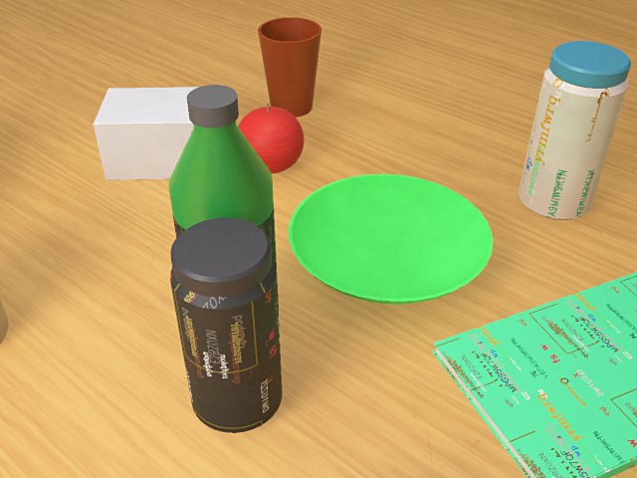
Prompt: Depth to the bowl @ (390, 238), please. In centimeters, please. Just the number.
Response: 63.2

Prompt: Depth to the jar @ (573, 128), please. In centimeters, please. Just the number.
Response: 59.5

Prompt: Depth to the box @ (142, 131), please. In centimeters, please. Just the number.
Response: 67.6

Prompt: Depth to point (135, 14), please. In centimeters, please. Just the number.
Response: 104.4

